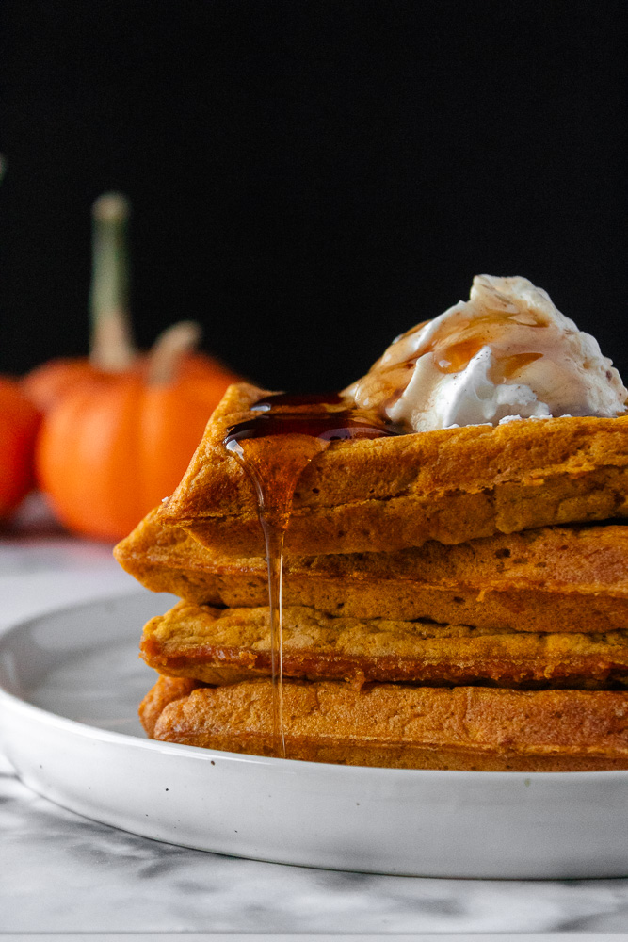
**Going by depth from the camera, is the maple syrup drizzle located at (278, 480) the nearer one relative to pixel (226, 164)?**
yes

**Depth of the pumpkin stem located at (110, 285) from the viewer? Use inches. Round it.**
around 22 inches

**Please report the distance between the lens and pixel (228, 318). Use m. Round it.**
around 0.67 meters

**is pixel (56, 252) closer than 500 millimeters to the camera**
no

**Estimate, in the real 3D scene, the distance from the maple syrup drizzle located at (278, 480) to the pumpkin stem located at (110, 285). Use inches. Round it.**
around 12 inches

